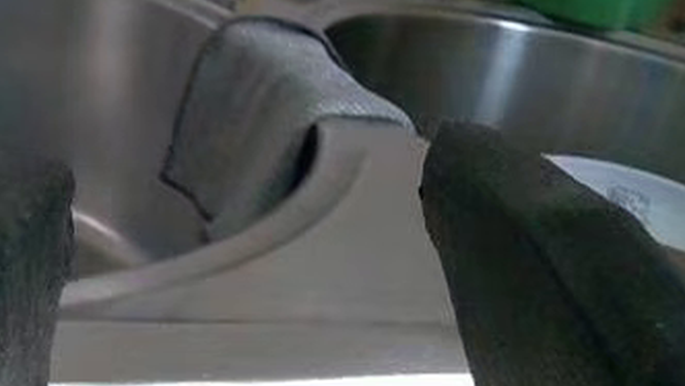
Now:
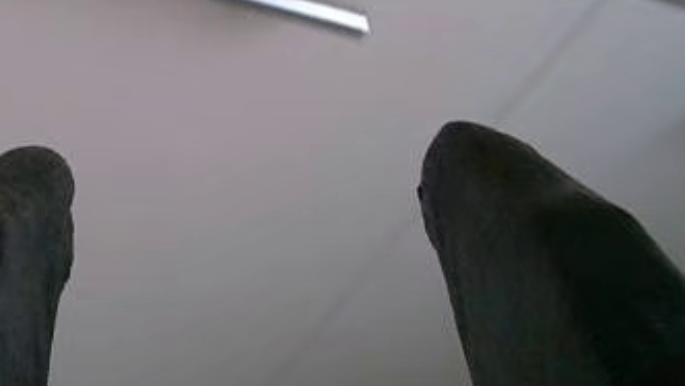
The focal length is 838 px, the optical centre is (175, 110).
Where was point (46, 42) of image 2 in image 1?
out of view
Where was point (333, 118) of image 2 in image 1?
out of view
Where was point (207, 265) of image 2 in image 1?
out of view
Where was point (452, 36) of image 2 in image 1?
out of view
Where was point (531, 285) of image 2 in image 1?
on the gripper
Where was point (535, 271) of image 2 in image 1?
on the gripper
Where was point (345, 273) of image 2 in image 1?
out of view
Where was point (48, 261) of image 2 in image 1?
on the gripper
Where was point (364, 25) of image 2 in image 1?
out of view
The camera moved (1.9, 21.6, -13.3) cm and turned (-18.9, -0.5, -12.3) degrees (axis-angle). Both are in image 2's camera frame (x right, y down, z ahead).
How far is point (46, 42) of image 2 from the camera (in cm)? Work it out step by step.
Same point in image 1: out of view, so can't triangulate
Estimated depth: about 38.7 cm
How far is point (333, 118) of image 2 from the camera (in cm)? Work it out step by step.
Same point in image 1: out of view, so can't triangulate
Estimated depth: about 44.2 cm
